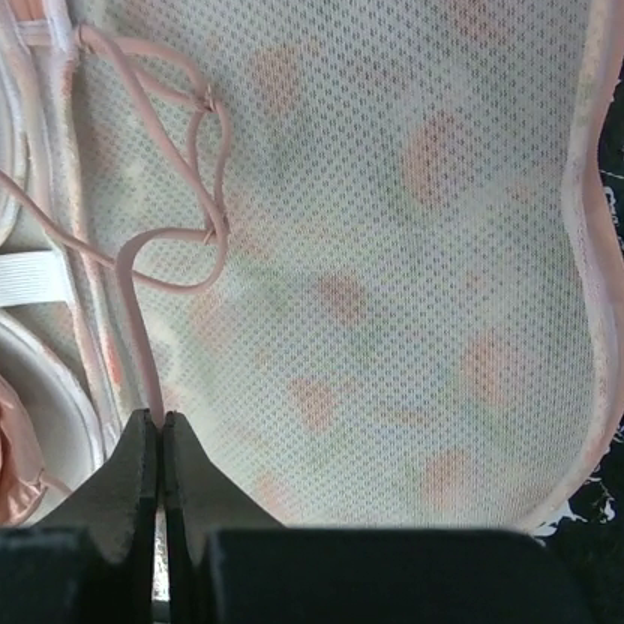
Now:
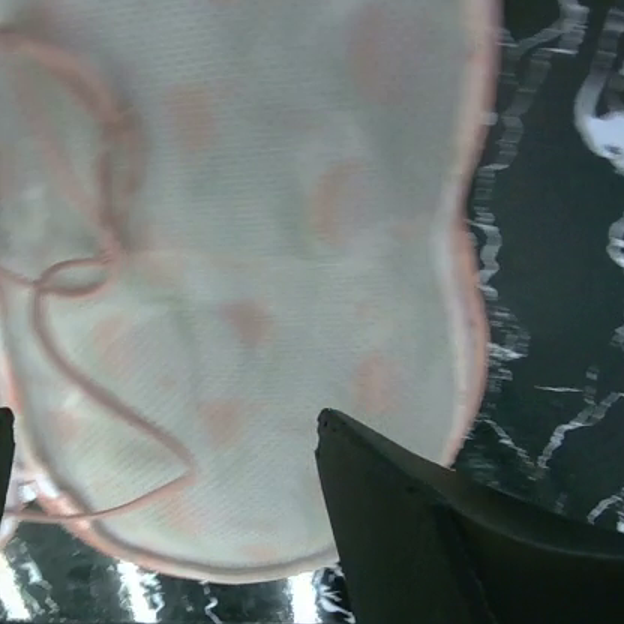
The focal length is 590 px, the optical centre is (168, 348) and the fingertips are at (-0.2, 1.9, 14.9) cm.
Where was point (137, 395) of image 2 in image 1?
[232, 370]
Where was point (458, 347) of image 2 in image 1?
[596, 325]
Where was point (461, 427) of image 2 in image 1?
[603, 424]
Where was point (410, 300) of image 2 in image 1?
[530, 270]
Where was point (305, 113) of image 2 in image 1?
[398, 62]
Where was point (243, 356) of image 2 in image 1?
[339, 331]
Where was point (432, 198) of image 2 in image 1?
[554, 148]
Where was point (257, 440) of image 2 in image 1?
[353, 422]
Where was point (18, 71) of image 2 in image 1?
[115, 55]
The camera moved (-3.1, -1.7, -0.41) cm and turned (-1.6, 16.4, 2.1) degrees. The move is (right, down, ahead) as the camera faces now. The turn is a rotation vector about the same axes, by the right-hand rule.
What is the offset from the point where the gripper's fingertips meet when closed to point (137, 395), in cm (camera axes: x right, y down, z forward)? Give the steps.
Match in image 1: (232, 370)
Lens distortion: small
Corrected for the turn = (232, 370) rotated by (1.6, -16.4, -2.1) degrees = (62, 354)
Parallax in x = 62 - 137 = -75 px
Pixels from centre = 62 - 168 = -106 px
Depth = (focal length * move right - pixels from centre * move ahead) / parallax = (590 * (-3.1) - (-106) * (-0.41)) / (-75) = (-1829 - 43.46) / (-75) = -1872.46 / (-75) = 25.0 cm
Right of the camera = (x - centre x) * depth / focal length = (137 - 168) * 25.0 / 590 = -1.3 cm
Down from the camera = (y - centre y) * depth / focal length = (395 - 348) * 25.0 / 590 = 2.0 cm
From the fingertips = (right, down, depth) - fingertips = (-1.3, 2.0, 25.0) - (-0.2, 1.9, 14.9) = (-1.1, 0.1, 10.1) cm
Would the fingertips close on that exact spot? no
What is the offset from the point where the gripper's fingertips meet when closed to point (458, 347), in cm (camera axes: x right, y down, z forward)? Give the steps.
Match in image 1: (596, 325)
Lens distortion: small
Corrected for the turn = (596, 325) rotated by (1.6, -16.4, -2.1) degrees = (377, 302)
Parallax in x = 377 - 458 = -81 px
Pixels from centre = 377 - 168 = 209 px
Depth = (focal length * move right - pixels from centre * move ahead) / parallax = (590 * (-3.1) - 209 * (-0.41)) / (-81) = (-1829 - (-85.69)) / (-81) = -1743.31 / (-81) = 21.5 cm
Right of the camera = (x - centre x) * depth / focal length = (458 - 168) * 21.5 / 590 = 10.6 cm
Down from the camera = (y - centre y) * depth / focal length = (347 - 348) * 21.5 / 590 = 0.0 cm
From the fingertips = (right, down, depth) - fingertips = (10.6, 0.0, 21.5) - (-0.2, 1.9, 14.9) = (10.8, -1.9, 6.6) cm
Would the fingertips close on that exact spot? no
